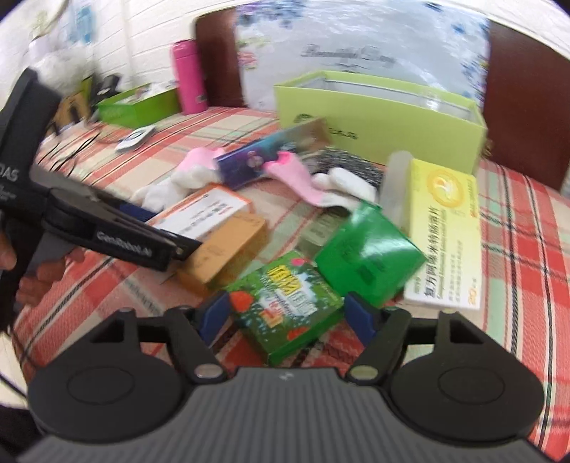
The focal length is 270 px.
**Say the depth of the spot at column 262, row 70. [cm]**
48

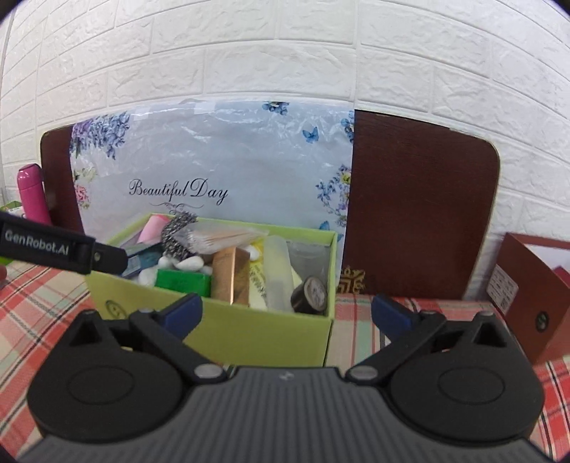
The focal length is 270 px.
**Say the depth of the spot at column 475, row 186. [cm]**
28

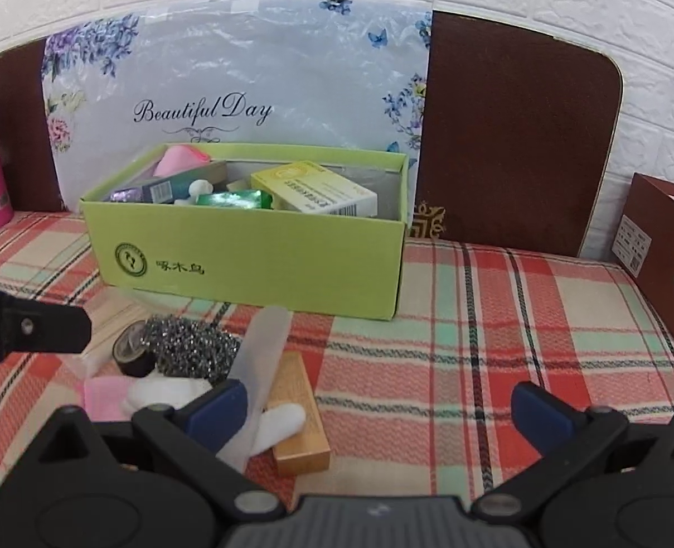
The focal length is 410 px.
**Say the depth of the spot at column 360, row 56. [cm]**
37

